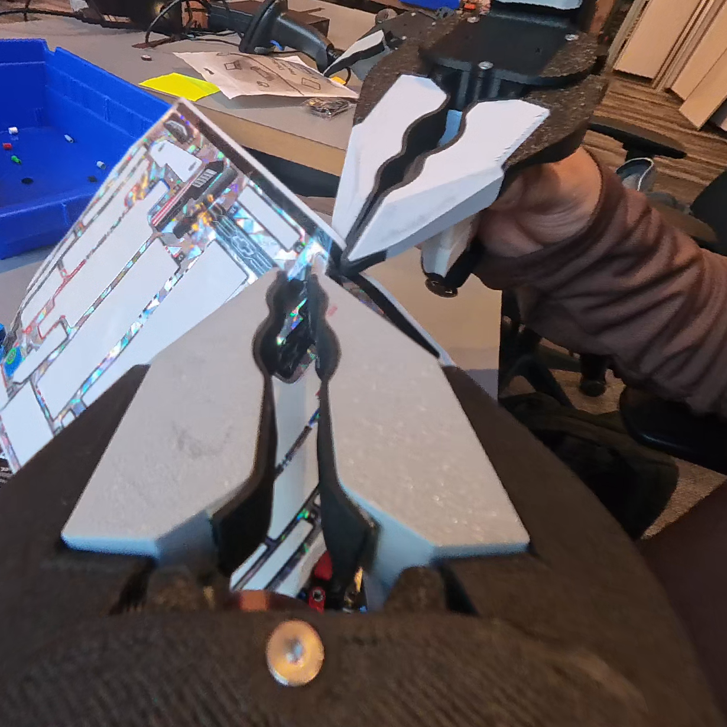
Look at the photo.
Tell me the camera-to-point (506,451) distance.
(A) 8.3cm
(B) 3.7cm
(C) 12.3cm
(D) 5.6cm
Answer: A
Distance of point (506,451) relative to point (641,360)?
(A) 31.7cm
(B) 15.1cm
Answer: A
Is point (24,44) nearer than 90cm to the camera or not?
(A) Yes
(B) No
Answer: A
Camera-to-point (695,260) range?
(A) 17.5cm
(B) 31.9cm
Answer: B
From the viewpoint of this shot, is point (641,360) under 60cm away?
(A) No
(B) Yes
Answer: B
